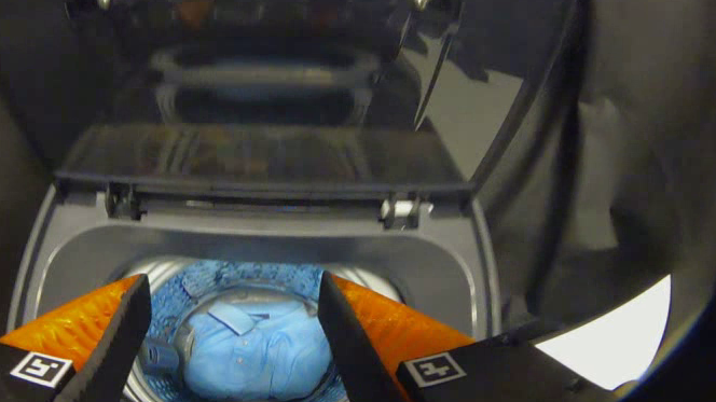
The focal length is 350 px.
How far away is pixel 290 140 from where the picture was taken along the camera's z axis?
23.4 centimetres

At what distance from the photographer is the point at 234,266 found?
1.000ft

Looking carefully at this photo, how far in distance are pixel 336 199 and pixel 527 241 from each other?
0.853m

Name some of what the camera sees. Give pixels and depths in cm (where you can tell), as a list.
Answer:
- lid (266, 57): 17.1 cm
- open drum (164, 385): 23.0 cm
- light blue shirt (256, 358)
- washer (35, 272)

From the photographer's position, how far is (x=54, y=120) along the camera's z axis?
17.4cm

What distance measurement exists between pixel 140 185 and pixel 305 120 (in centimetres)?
15.6

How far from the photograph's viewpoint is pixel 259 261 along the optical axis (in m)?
0.306

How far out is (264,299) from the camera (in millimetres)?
297

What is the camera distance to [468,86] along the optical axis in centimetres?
21.2

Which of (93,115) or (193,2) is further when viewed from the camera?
(93,115)

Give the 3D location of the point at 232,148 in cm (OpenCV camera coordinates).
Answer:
(-8.7, -4.2, 23.2)

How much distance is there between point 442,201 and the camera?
0.983ft

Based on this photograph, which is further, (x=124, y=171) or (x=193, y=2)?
(x=124, y=171)

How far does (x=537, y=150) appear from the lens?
89.2 centimetres

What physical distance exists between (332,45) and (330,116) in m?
0.058

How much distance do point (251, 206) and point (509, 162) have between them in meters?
0.902

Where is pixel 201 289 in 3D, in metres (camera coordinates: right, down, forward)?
(-0.133, 0.096, 0.286)

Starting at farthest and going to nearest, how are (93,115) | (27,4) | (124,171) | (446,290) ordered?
(446,290)
(124,171)
(93,115)
(27,4)
